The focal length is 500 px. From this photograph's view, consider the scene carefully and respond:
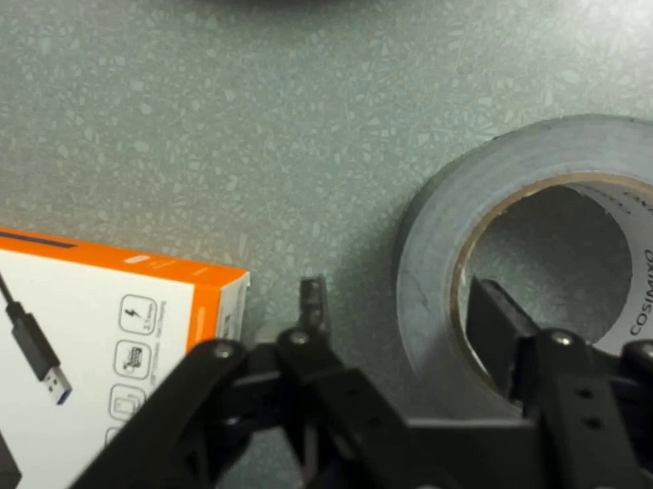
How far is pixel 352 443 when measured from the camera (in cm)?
8.3

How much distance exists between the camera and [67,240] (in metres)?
0.226

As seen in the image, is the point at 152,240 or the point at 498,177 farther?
the point at 152,240

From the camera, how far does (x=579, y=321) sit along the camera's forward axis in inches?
8.54

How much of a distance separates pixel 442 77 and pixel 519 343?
0.122 meters

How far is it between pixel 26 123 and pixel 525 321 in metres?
0.228

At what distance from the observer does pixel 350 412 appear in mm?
91

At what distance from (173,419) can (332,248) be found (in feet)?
0.446

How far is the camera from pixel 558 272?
0.215 metres

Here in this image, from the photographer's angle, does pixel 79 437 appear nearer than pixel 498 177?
No

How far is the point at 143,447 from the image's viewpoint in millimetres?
86

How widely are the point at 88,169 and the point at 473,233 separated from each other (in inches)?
6.82

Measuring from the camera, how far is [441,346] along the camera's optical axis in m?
0.168

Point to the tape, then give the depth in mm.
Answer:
[573, 145], 158 mm

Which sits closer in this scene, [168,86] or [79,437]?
[79,437]

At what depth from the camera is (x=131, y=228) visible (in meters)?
0.229

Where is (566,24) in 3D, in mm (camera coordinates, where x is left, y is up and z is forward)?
(-95, 87, 203)

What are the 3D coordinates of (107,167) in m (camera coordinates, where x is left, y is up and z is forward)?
(0.102, 0.036, 0.227)
